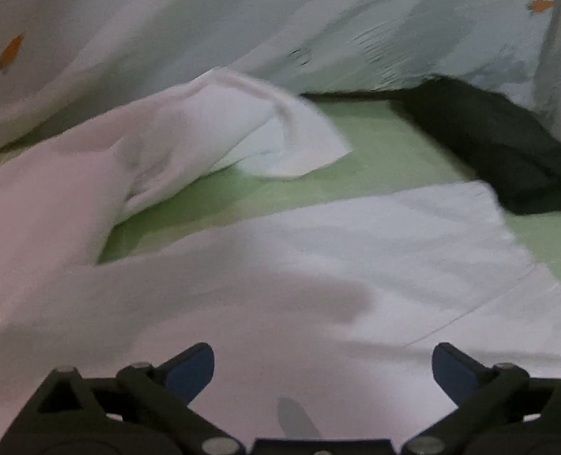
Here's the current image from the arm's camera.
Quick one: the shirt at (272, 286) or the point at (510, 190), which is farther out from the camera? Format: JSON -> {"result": "point at (510, 190)"}
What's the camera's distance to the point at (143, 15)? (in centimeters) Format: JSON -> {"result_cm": 37.1}
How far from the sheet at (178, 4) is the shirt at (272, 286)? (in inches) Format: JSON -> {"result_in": 14.7}
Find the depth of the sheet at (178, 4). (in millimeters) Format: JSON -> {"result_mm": 369}
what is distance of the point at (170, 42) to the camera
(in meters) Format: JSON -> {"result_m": 0.404}
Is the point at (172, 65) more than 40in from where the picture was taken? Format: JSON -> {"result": false}
